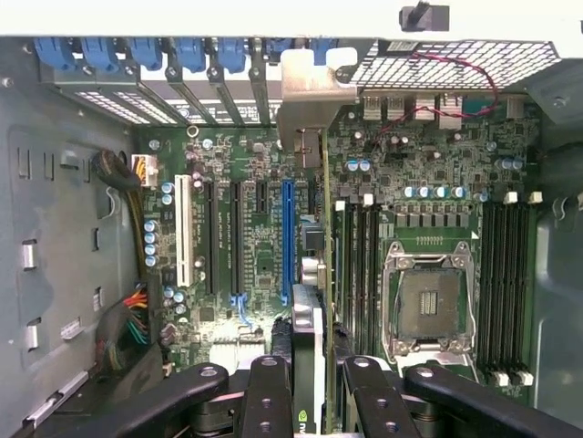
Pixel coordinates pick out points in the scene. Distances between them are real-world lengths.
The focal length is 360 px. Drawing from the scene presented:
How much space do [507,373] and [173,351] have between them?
0.28m

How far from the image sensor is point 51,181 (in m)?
0.18

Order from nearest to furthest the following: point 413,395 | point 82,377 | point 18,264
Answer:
point 413,395 → point 18,264 → point 82,377

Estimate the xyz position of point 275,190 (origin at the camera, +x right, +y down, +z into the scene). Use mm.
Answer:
(-12, -26, 286)

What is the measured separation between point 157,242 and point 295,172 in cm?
12.3

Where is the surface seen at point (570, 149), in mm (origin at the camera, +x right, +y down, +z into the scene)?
(204, -54, 258)

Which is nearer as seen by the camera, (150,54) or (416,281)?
(150,54)

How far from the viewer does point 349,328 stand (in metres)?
0.29

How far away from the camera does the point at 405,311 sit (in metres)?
0.29

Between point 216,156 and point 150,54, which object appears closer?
point 150,54

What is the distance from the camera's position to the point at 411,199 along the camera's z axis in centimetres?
28.9

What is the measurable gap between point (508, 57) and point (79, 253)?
26.5 cm

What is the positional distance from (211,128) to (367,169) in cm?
12.6

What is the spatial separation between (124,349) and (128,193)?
10.9cm

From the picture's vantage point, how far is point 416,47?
0.491ft

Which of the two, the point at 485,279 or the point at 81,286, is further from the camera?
the point at 485,279

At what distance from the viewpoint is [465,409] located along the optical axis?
0.282 feet

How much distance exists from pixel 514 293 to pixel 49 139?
0.35 meters

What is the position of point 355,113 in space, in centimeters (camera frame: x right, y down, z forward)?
(5.1, -8.5, 27.9)

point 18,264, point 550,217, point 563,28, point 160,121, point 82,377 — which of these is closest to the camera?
point 563,28

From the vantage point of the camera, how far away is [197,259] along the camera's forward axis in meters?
0.28

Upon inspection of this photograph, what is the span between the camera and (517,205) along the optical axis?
0.29 meters

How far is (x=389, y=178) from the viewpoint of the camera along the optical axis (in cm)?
28.8
